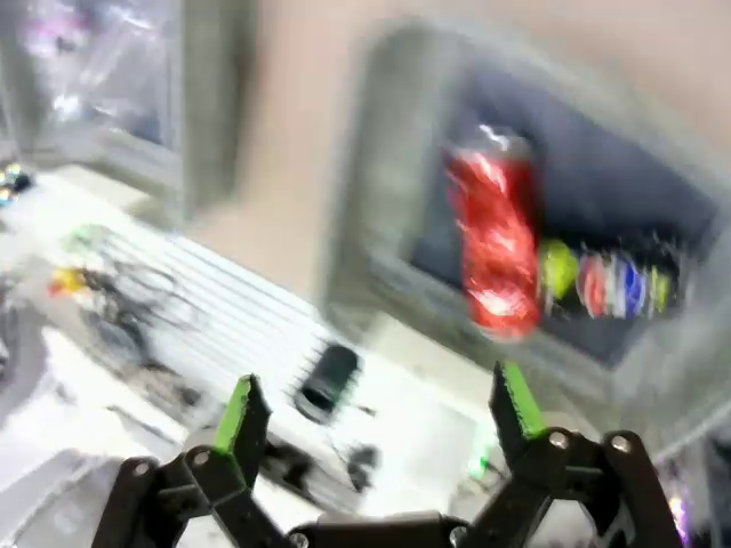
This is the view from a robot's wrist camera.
> What is the depth value of pixel <95, 127>?
(a) 5.5in (b) 13.8in (c) 8.7in
(b)
> Of pixel <117, 192> and pixel <608, 37>, which sits deeper in the scene?
(a) pixel <117, 192> (b) pixel <608, 37>
(a)
> How far does pixel <479, 306> lie from the point of view of this shot?
(a) 26.4in (b) 41.1in (c) 10.9in (d) 16.9in
(c)
> Can you tell how far pixel <653, 325> is from the camera?
(a) 2.0in (b) 3.4in (c) 5.6in (d) 9.2in
(d)
> the depth at pixel <409, 83>?
(a) 18.7in (b) 8.6in (c) 4.0in
(b)
> How far is pixel <479, 306> away from pixel <95, 127>?
(a) 24.4in (b) 16.0in
(b)
> Report the depth value at pixel <689, 356>.
(a) 5.4in (b) 8.7in
(b)
